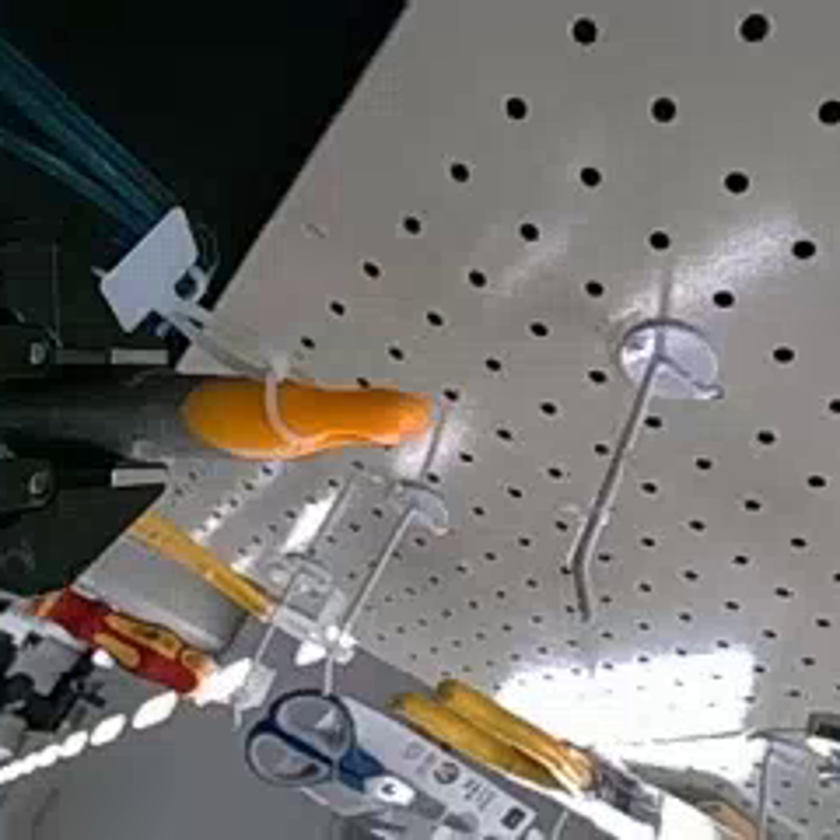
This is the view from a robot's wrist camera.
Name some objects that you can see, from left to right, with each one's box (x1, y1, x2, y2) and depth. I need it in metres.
1. blue scissors: [245, 690, 388, 794], 0.489 m
2. metal pegboard hook: [326, 480, 448, 693], 0.384 m
3. yellow handled pliers: [392, 679, 595, 794], 0.340 m
4. metal pegboard hook: [567, 318, 721, 623], 0.258 m
5. metal pegboard hook: [749, 728, 808, 840], 0.465 m

